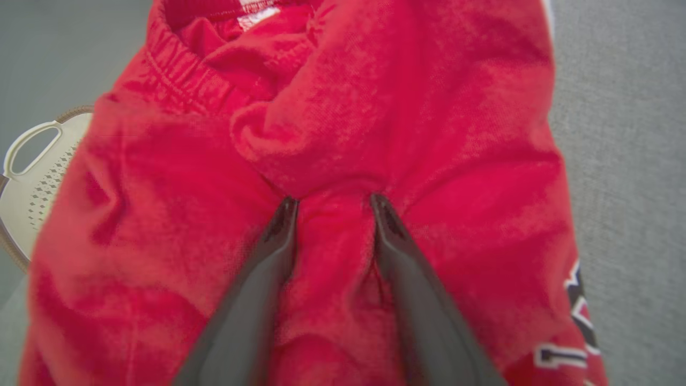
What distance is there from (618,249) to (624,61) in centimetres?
8.8

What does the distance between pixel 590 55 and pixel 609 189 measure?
0.219ft

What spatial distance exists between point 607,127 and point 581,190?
30 millimetres

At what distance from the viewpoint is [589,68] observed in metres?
0.108

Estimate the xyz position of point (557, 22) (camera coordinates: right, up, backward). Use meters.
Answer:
(0.105, 0.080, -0.122)

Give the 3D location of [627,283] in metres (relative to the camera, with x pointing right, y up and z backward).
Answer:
(0.088, -0.030, -0.076)

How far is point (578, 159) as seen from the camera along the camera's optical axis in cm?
9.3

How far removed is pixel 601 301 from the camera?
7.6 cm

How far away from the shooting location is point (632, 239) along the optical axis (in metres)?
0.080

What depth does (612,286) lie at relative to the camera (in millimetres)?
76

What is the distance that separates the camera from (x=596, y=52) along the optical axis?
11.1cm

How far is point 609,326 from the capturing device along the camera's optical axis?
7.3cm

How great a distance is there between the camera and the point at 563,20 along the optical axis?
0.401 ft

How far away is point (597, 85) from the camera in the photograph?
104mm

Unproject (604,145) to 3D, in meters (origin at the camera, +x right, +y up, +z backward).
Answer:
(0.097, 0.015, -0.093)
